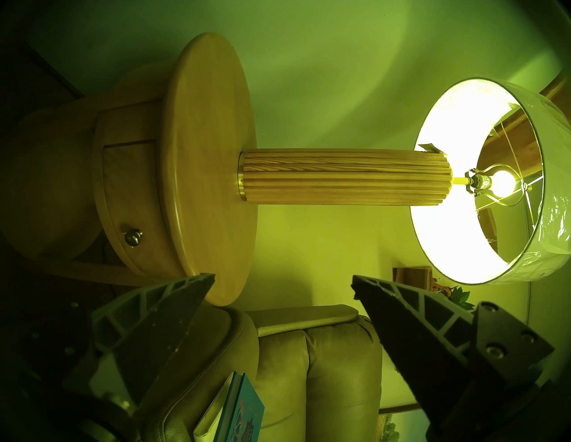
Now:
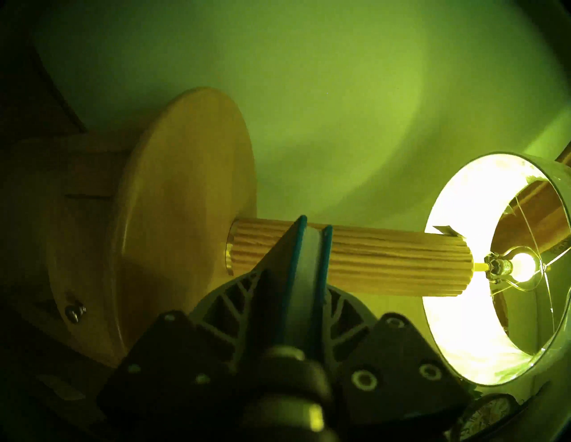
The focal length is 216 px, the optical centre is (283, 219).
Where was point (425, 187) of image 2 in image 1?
[415, 109]
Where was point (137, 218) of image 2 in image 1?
[181, 152]
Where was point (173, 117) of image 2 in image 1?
[188, 66]
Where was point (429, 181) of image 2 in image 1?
[419, 103]
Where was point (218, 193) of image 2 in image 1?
[226, 128]
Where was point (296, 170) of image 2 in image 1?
[289, 99]
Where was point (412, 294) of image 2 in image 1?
[399, 204]
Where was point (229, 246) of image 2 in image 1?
[241, 175]
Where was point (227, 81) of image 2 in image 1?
[214, 18]
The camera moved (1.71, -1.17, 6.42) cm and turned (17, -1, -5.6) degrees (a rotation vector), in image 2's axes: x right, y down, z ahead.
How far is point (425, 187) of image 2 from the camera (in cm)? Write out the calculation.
Same point in image 1: (415, 109)
Lens distortion: too large to triangulate
Depth ≈ 71.5 cm
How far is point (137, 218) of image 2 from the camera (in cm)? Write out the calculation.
Same point in image 1: (181, 152)
Lens distortion: too large to triangulate
Depth ≈ 15.3 cm
